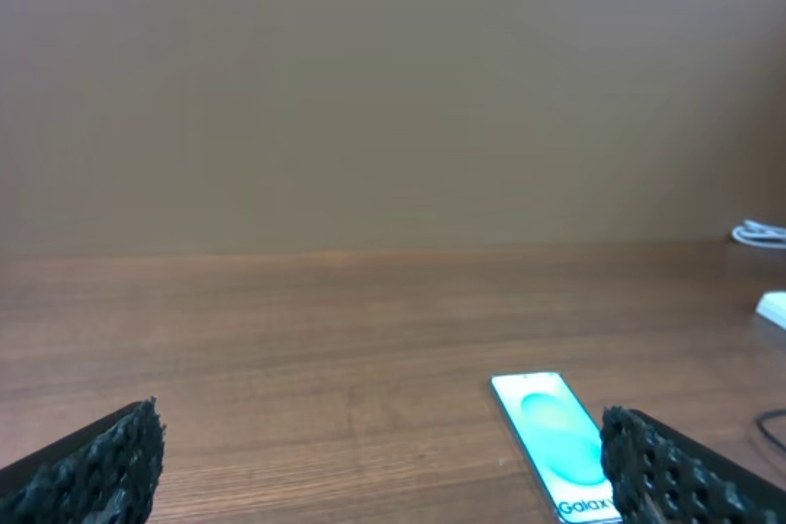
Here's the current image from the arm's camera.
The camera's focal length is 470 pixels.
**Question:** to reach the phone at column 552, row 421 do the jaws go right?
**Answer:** Yes.

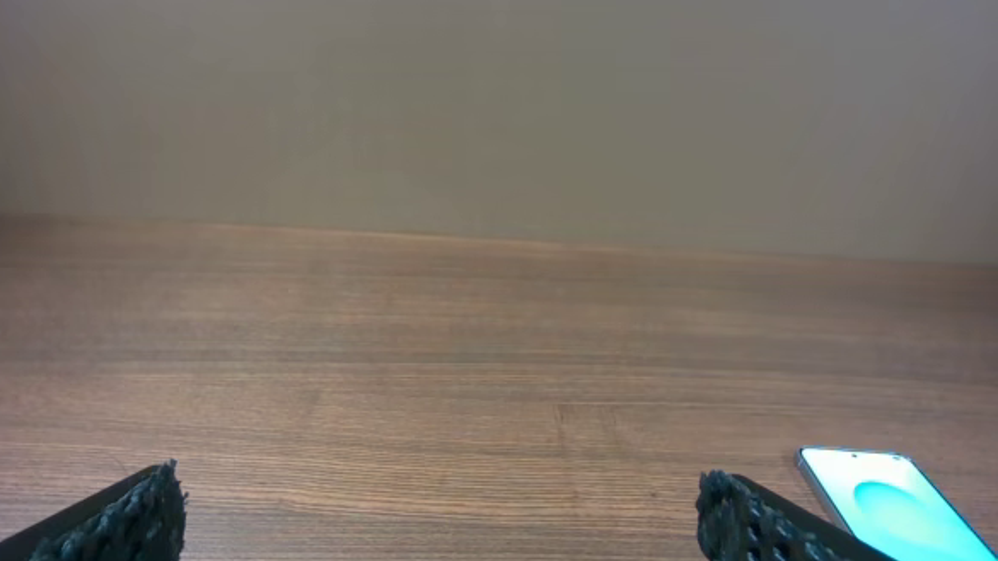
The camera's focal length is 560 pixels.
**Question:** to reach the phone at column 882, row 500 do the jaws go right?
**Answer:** Yes.

